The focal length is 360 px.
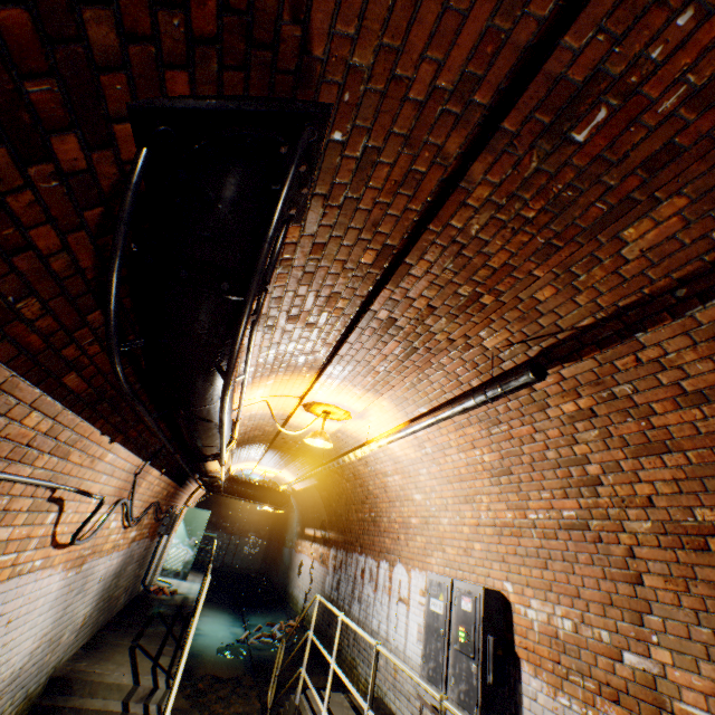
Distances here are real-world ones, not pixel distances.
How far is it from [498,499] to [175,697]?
23.5 ft

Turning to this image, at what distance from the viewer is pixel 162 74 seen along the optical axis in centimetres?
112

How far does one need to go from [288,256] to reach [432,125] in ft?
3.66

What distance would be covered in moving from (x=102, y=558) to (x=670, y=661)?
601cm

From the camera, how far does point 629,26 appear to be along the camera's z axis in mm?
1190

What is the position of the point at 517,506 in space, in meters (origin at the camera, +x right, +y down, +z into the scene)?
(1.74, 1.62, 3.88)

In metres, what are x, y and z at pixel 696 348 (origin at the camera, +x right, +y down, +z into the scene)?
(2.02, -0.06, 2.13)

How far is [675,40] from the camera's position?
3.93 ft

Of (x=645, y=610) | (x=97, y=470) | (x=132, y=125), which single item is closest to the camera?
(x=132, y=125)

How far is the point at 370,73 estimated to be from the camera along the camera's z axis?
1.39 meters

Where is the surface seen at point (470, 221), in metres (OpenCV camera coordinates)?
(0.63, -0.75, 1.98)

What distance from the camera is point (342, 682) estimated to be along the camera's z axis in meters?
6.95

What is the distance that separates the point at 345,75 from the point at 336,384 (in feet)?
11.1

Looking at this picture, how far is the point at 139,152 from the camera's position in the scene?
128 cm

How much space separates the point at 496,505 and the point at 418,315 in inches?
106

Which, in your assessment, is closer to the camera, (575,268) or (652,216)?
(652,216)

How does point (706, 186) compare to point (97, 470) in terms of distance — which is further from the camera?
point (97, 470)

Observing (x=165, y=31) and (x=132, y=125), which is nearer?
(x=165, y=31)

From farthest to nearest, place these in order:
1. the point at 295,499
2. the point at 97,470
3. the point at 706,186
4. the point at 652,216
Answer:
the point at 295,499 > the point at 97,470 > the point at 652,216 > the point at 706,186

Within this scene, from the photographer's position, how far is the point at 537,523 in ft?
12.0

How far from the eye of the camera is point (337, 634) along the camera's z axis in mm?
4605

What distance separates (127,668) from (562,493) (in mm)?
6079

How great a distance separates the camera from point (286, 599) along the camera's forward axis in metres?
13.6
